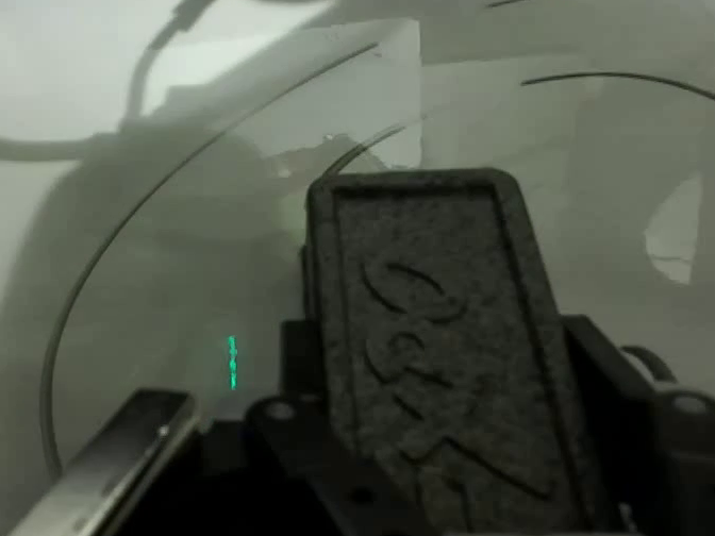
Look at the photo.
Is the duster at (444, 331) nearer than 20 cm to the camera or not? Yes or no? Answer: yes
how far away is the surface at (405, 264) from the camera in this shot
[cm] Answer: 16.6 cm, roughly.
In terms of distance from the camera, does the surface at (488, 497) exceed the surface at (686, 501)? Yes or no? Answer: yes
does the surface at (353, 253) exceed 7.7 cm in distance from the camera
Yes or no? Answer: yes
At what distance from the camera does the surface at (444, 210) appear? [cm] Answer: That's 17.6 cm.
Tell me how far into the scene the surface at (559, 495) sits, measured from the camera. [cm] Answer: Roughly 13.5 cm.
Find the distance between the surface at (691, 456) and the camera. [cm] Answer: 10.6 cm.
